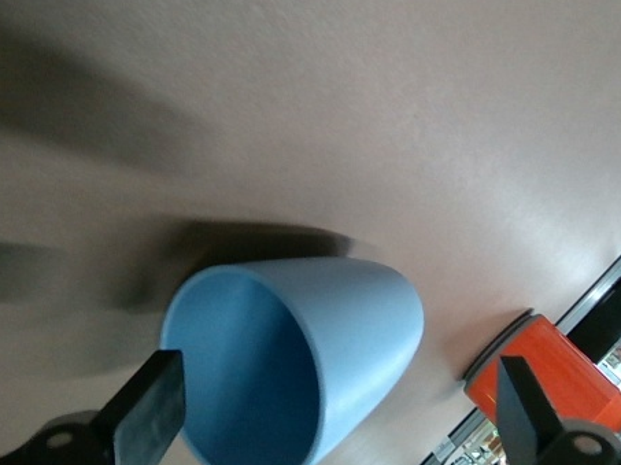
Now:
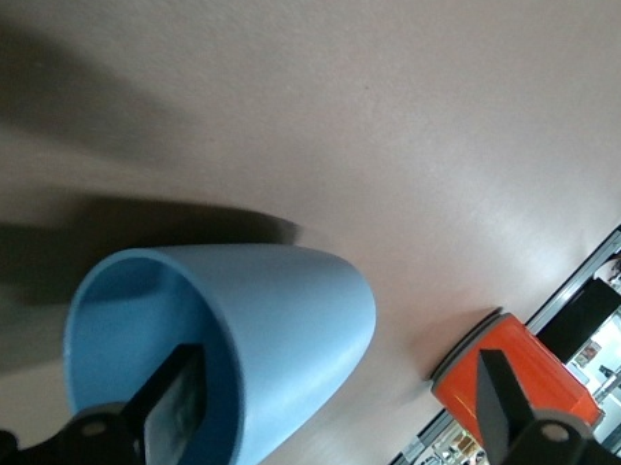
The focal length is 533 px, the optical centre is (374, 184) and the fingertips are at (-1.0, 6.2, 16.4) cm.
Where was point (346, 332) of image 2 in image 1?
[400, 335]
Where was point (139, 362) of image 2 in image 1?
[220, 365]
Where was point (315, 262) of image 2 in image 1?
[372, 273]
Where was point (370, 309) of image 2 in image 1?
[419, 313]
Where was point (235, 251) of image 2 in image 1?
[304, 266]
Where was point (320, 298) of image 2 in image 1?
[378, 305]
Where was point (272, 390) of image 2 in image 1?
[345, 387]
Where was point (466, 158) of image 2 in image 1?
[501, 170]
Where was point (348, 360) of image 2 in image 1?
[402, 360]
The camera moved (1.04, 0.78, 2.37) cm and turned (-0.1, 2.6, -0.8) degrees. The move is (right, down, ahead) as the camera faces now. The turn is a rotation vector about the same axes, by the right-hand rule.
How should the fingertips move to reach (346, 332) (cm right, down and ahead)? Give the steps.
Same point in image 1: (400, 335)
Lens distortion: small
With the camera's turn undone = (400, 335) rotated by (0.1, -2.6, 0.8) degrees = (374, 334)
Disparity in x = 374 - 346 = 28 px
Pixels from centre = 374 - 374 = 0 px
Depth = (focal length * move right - pixels from centre * move ahead) / disparity = (533 * 1.04 - 0 * 2.37) / 28 = (554.32 - 0) / 28 = 554.32 / 28 = 19.8 cm
Right of the camera = (x - centre x) * depth / focal length = (346 - 374) * 19.8 / 533 = -1.0 cm
Down from the camera = (y - centre y) * depth / focal length = (332 - 184) * 19.8 / 533 = 5.5 cm
Offset = (right, down, depth) - fingertips = (-1.0, 5.5, 19.8) - (-1.0, 6.2, 16.4) = (0.0, -0.7, 3.4) cm
Between the fingers? no
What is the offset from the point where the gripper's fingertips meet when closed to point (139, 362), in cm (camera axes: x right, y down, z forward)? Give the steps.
Same point in image 1: (220, 365)
Lens distortion: small
With the camera's turn undone = (220, 365) rotated by (0.1, -2.6, 0.8) degrees = (191, 364)
Disparity in x = 191 - 139 = 52 px
Pixels from centre = 191 - 374 = -183 px
Depth = (focal length * move right - pixels from centre * move ahead) / disparity = (533 * 1.04 - (-183) * 2.37) / 52 = (554.32 - (-433.71)) / 52 = 988.03 / 52 = 19.0 cm
Right of the camera = (x - centre x) * depth / focal length = (139 - 374) * 19.0 / 533 = -8.4 cm
Down from the camera = (y - centre y) * depth / focal length = (362 - 184) * 19.0 / 533 = 6.3 cm
Offset = (right, down, depth) - fingertips = (-8.4, 6.3, 19.0) - (-1.0, 6.2, 16.4) = (-7.4, 0.1, 2.6) cm
Between the fingers? no
